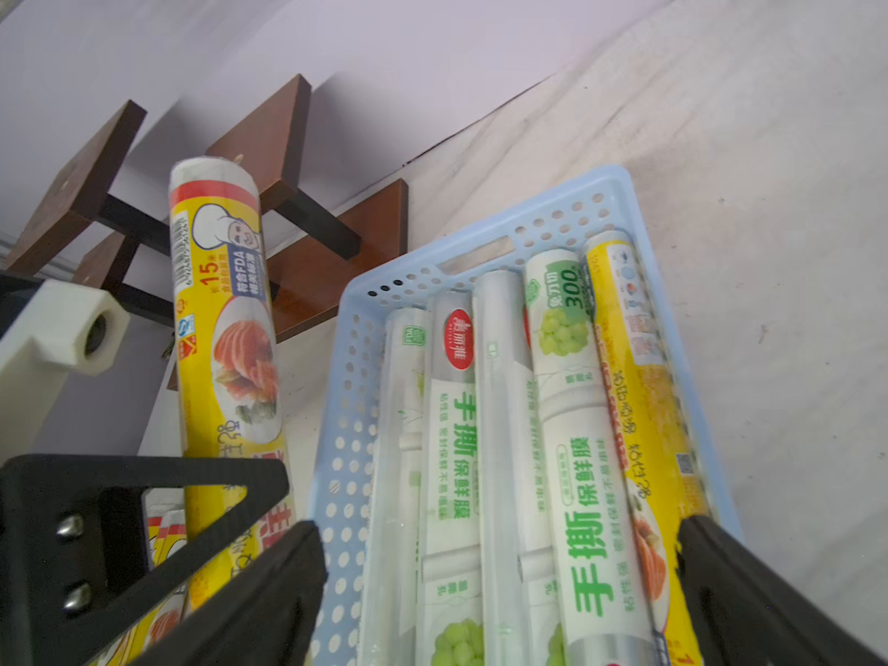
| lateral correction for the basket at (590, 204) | right |
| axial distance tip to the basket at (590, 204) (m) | 0.212 |
